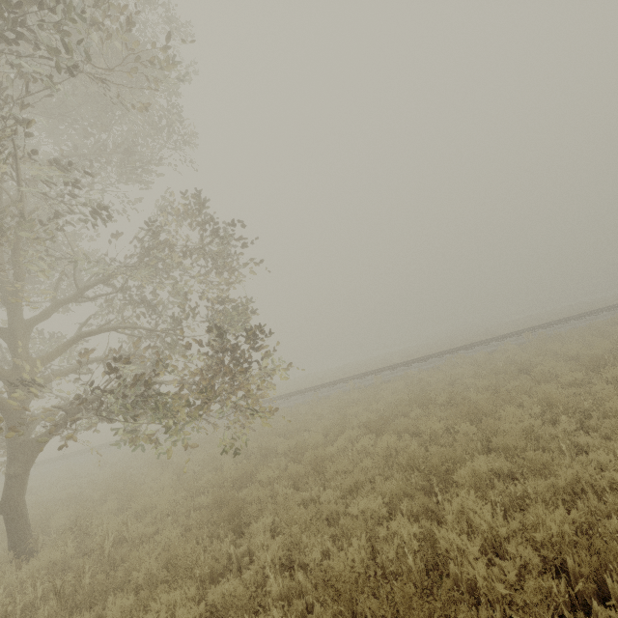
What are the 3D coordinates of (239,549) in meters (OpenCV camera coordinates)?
(-1.18, 4.10, 5.26)

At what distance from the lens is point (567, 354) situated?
12.2m

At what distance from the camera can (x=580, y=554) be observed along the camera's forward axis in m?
3.32

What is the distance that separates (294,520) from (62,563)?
5624 millimetres

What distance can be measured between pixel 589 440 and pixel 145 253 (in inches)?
460

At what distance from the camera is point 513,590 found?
3.16 m

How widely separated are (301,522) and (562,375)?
28.8 feet

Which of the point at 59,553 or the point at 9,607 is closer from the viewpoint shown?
the point at 9,607

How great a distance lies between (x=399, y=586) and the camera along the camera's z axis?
9.88 ft

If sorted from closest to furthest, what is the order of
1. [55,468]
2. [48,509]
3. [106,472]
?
[48,509], [106,472], [55,468]

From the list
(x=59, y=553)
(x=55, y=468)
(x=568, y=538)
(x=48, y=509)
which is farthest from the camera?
(x=55, y=468)

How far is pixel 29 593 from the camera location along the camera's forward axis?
5.34m

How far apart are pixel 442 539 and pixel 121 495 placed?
398 inches

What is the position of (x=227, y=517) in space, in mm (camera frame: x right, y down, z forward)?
(-1591, 4056, 6023)

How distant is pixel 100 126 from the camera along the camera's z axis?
9.69 m

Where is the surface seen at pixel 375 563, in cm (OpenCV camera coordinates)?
(92, 355, 432)

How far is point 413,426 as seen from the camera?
361 inches

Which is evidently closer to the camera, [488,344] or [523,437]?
[523,437]

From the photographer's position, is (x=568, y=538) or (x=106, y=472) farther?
(x=106, y=472)

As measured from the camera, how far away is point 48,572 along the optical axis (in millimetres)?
6117

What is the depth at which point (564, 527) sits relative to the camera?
3.44m

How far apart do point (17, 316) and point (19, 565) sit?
18.7 feet

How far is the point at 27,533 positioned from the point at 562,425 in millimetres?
12386
